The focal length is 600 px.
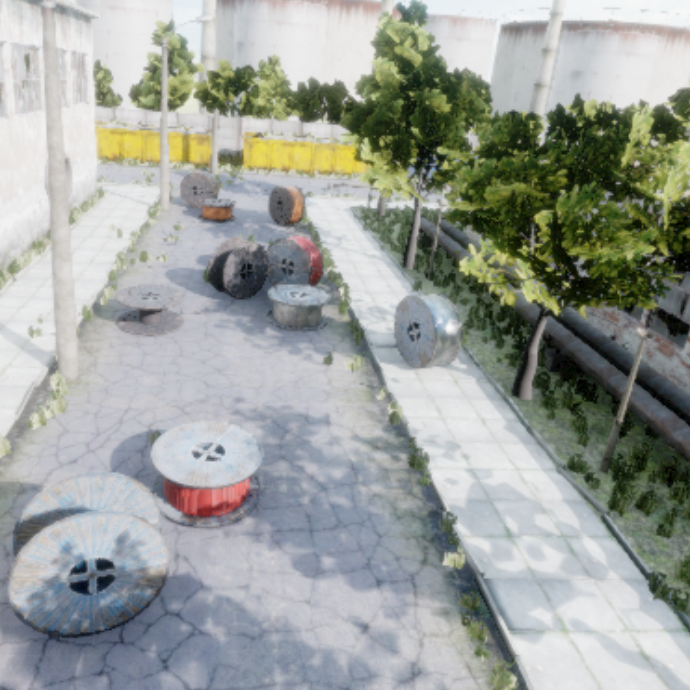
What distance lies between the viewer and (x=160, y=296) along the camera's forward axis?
59.5ft

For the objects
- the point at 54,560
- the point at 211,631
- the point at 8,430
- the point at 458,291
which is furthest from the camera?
the point at 458,291

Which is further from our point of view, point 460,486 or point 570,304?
point 570,304

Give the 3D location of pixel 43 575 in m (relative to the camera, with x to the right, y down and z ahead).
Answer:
(-3.97, 3.01, 7.76)

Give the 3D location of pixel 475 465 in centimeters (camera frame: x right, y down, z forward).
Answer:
(275, 256, 1352)

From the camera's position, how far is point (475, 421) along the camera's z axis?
50.1 ft

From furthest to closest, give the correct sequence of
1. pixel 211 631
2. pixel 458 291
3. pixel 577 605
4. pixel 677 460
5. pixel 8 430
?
pixel 458 291 → pixel 677 460 → pixel 8 430 → pixel 577 605 → pixel 211 631

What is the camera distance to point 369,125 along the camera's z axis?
2185cm

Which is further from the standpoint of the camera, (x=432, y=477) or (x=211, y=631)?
(x=432, y=477)

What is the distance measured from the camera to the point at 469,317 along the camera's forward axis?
2074 cm

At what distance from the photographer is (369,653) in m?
8.95

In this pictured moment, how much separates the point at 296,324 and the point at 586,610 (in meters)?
11.5

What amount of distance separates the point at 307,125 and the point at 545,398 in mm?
45287

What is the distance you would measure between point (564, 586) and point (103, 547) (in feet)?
24.5

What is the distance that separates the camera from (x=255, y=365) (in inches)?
651

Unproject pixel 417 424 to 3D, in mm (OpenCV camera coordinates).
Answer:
(1676, 1864, 14753)

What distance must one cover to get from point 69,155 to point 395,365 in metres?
21.1

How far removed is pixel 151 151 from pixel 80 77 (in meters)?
15.4

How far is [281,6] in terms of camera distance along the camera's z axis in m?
75.5

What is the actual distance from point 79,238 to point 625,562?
2377cm

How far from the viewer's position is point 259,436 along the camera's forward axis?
1346 centimetres

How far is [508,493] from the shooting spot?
41.9 feet

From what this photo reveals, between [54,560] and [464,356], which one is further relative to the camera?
[464,356]
